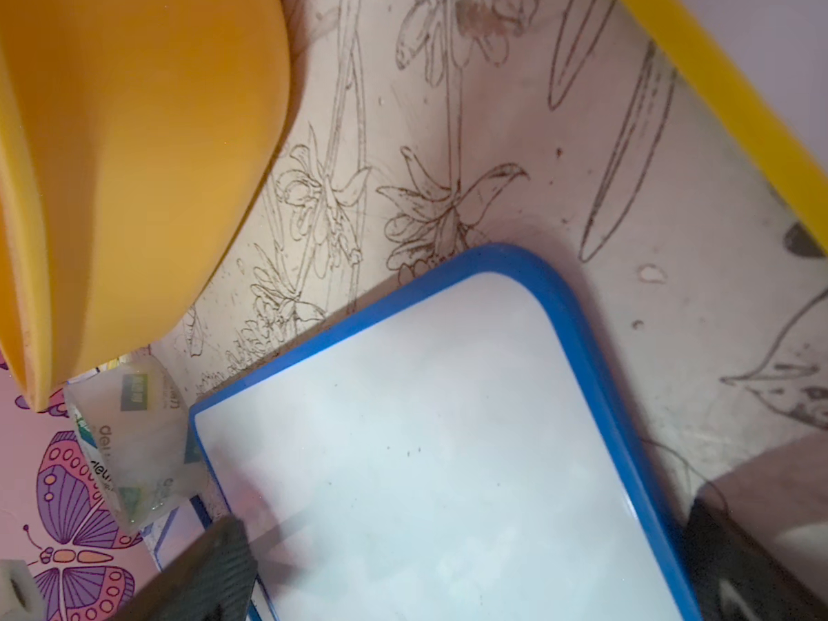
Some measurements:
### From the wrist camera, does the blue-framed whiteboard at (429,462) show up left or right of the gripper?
Left, as far as I can tell.

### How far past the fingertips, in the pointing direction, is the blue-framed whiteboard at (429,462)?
0.05 m in the pointing direction.

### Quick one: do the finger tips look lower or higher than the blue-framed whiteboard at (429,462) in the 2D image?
The finger tips are lower in the 2D image.

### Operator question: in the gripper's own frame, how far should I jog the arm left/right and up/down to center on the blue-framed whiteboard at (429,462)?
Move the gripper 0.01 m left and 0.03 m down.

